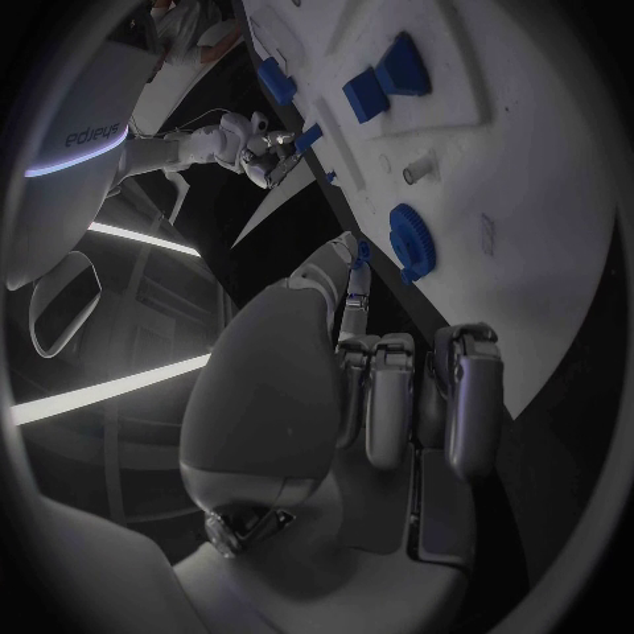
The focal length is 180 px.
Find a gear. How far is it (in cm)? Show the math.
Pixel: (412, 242)
Edges: (400, 205), (423, 277)
Size in pixels = √((423 - 400)² + (277 - 205)²) = 76 px
Actual size ≈ 6.0 cm
Depth = focal length × actual size / size in pixels = 180 × 6.0 / 76 = 14.2 cm
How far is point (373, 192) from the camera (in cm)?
19.2
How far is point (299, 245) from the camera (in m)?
1.279
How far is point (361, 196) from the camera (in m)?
0.241
